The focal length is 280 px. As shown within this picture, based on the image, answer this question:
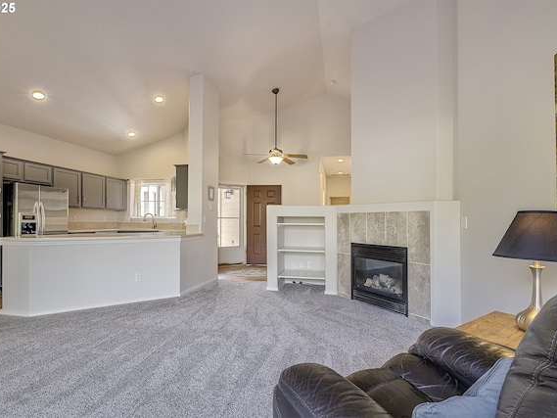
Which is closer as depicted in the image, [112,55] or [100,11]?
[100,11]

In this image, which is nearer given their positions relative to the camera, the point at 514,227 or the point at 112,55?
the point at 514,227

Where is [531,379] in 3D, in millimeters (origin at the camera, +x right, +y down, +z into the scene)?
(595, 401, 639)

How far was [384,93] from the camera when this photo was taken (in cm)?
372

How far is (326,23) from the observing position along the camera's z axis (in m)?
4.08

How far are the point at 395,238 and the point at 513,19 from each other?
2.28 meters

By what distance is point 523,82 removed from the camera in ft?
6.98

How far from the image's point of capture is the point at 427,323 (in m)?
3.02

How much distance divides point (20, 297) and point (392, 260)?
4517mm

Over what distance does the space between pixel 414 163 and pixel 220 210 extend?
4.96m

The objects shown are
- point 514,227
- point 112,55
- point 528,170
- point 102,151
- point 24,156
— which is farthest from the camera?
point 102,151

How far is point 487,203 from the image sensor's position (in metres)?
2.48

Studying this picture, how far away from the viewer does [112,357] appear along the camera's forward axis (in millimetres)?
2328

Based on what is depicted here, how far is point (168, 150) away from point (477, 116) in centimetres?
637

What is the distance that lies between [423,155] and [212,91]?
12.2ft

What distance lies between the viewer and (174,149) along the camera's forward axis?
22.7ft

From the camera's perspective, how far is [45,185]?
5.18 meters

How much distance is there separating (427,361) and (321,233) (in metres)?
3.51

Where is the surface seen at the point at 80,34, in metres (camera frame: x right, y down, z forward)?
(-2.41, -2.13, 3.44)

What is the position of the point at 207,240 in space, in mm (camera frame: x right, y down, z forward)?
(-1252, 552, 4906)

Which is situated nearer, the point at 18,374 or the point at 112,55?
the point at 18,374

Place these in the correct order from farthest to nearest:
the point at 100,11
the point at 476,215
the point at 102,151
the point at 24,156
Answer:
the point at 102,151, the point at 24,156, the point at 100,11, the point at 476,215

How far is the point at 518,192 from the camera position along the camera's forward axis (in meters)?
2.16
